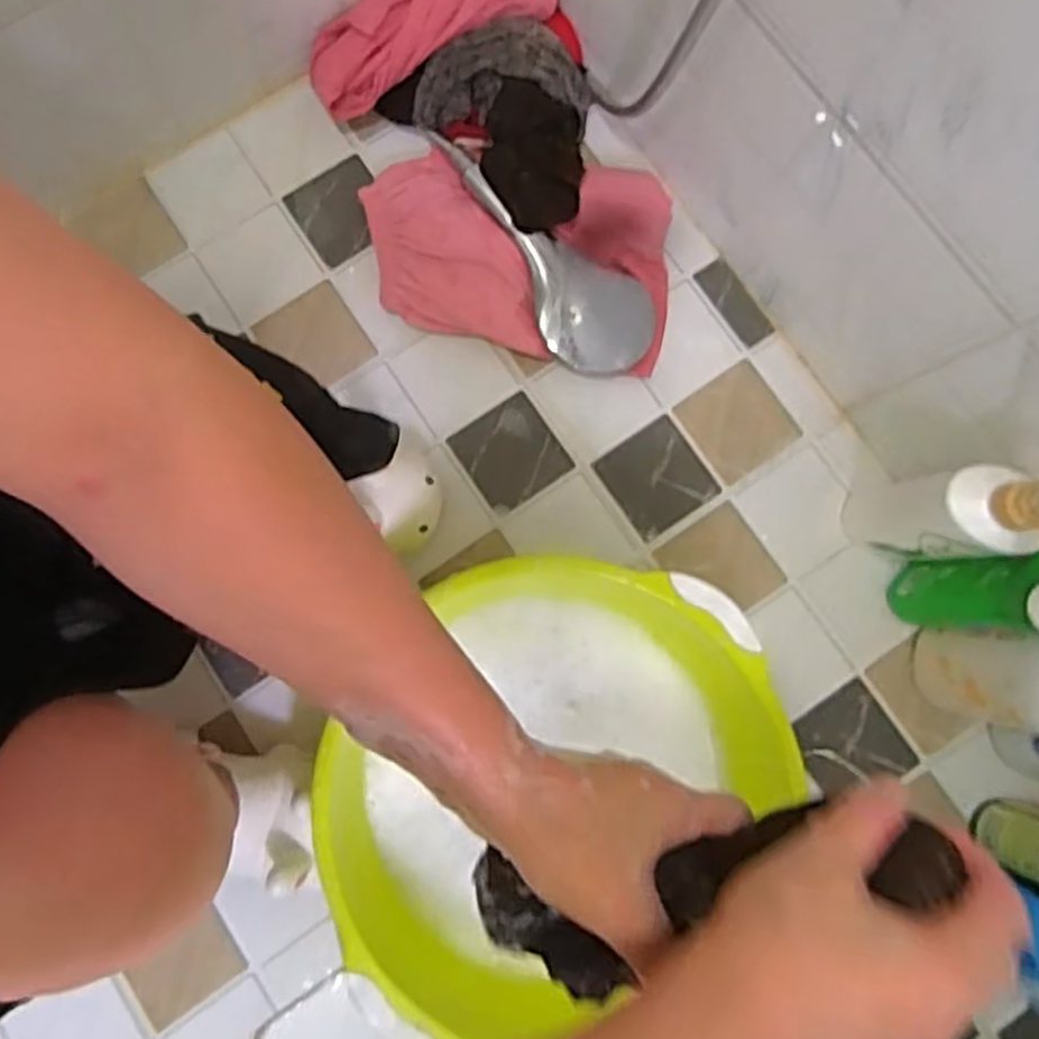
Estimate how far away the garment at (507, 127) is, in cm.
80.6
